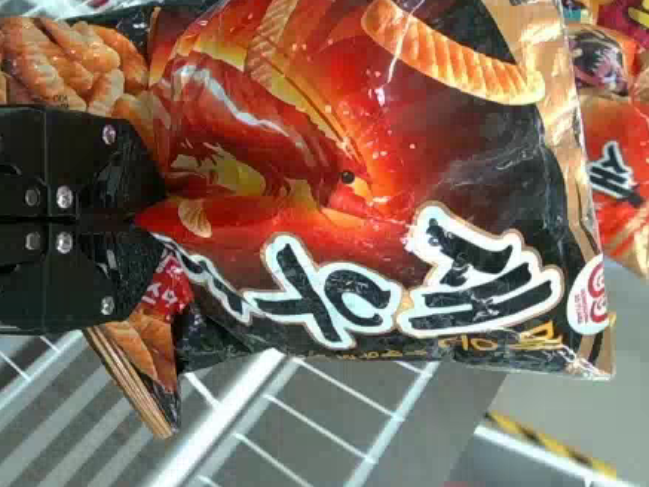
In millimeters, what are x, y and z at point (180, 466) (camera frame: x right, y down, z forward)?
(-78, 123, 331)

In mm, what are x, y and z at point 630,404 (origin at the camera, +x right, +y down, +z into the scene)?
(827, 438, 1547)

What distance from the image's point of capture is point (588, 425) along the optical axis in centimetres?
175.4

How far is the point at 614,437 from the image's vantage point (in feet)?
5.599

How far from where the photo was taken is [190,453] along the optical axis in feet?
1.094

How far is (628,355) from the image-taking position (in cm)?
140.9

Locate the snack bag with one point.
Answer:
(355, 146)

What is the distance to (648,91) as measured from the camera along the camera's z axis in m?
0.351

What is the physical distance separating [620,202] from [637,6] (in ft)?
0.537

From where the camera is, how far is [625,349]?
141.3cm

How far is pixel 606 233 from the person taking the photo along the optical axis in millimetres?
316

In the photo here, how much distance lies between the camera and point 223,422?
0.341 m
